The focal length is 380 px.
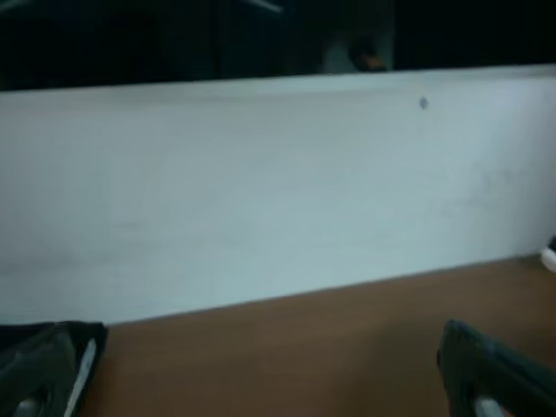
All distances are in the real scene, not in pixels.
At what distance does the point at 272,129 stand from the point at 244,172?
0.280ft

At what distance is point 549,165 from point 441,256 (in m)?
0.30

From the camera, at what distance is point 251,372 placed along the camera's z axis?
0.50 m

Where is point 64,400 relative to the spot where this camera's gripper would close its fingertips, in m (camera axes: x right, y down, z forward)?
(-0.047, 0.013, -0.007)

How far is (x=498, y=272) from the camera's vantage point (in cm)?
75.7

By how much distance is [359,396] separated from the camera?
44.7 centimetres

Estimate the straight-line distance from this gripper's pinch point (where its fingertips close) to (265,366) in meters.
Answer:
0.45

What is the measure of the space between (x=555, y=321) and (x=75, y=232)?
0.75m

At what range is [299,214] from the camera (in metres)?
0.68

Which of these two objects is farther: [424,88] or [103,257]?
[424,88]

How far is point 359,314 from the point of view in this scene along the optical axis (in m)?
0.63

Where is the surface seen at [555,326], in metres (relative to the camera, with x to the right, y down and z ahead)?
(0.411, 0.175, 0.573)

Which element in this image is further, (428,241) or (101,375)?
(428,241)

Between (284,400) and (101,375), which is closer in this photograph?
(284,400)

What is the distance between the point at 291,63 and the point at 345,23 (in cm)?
11.5

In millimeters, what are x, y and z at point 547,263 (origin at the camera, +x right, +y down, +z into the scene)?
(538, 110, 772)

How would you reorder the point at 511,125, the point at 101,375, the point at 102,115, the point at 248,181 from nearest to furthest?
the point at 101,375, the point at 102,115, the point at 248,181, the point at 511,125

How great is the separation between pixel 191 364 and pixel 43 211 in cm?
32.4

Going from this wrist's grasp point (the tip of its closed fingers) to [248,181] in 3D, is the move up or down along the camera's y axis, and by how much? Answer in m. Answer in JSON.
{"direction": "up", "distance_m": 0.080}

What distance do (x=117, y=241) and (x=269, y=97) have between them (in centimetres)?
34.1

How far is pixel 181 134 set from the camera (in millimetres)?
592

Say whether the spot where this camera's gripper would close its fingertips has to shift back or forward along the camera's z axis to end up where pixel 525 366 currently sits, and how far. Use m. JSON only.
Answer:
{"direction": "back", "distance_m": 0.025}

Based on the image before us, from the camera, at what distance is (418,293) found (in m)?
0.69

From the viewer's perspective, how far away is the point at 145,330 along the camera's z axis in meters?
0.60

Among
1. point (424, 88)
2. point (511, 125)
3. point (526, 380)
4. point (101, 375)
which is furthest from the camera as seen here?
point (511, 125)

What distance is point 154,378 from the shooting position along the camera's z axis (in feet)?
1.61

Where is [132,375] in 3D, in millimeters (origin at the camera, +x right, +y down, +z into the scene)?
(-197, 227, 497)
